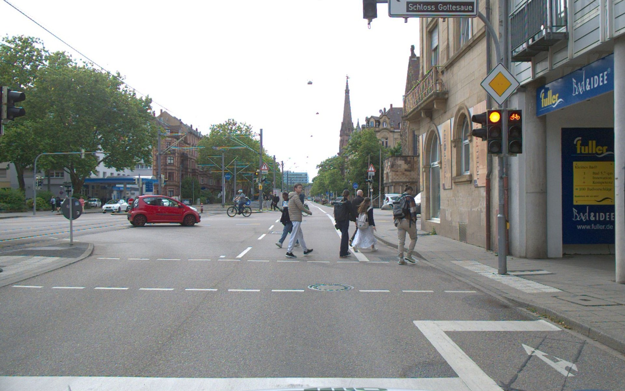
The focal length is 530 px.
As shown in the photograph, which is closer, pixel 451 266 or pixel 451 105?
pixel 451 266

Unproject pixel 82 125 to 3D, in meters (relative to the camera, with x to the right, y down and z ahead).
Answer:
(-29.63, -8.01, 66.29)

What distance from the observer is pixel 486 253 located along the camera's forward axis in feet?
43.6

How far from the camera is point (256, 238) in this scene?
19022 mm

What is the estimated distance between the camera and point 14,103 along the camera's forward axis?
31.2 ft

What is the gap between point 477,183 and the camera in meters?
14.8

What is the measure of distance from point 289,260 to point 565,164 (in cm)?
697

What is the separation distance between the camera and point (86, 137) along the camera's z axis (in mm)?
66762

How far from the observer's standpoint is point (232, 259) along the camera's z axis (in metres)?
12.5

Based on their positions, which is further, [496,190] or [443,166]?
[443,166]

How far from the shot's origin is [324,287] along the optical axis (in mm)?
8706

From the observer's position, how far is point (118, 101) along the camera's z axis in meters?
70.6

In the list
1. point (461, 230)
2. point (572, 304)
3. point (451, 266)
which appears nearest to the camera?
point (572, 304)

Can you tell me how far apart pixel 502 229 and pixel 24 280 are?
10.4 m

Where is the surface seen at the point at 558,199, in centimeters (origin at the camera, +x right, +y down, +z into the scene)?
(574, 16, 1253)

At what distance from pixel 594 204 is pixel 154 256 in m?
10.8

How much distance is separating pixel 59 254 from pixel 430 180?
14084mm

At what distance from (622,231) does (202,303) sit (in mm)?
6935

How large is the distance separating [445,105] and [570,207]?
6.63 meters

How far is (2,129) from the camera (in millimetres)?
9314

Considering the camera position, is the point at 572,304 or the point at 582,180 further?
the point at 582,180

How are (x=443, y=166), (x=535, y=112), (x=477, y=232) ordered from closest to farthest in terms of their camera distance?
(x=535, y=112) < (x=477, y=232) < (x=443, y=166)

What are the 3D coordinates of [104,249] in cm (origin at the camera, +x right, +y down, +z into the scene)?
(-592, 150, 1460)
